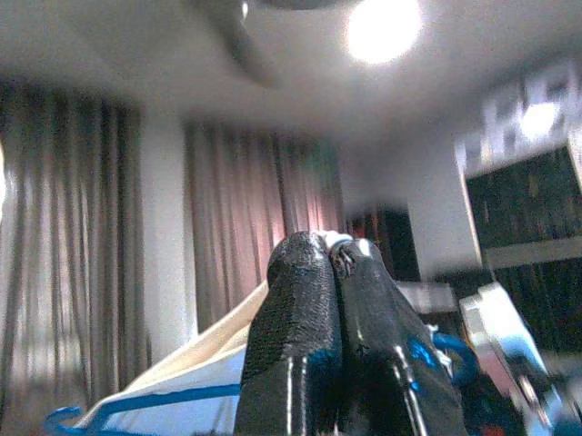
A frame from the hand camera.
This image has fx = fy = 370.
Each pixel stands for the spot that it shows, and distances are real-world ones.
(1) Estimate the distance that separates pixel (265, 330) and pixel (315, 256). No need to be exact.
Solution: 2 centimetres
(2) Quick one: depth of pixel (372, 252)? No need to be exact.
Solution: 8 centimetres
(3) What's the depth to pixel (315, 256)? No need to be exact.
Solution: 8 centimetres
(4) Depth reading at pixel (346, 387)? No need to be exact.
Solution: 6 centimetres
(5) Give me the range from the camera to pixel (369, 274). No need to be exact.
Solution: 7 centimetres
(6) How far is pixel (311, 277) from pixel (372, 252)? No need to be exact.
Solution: 2 centimetres
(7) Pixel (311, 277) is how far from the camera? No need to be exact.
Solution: 7 centimetres
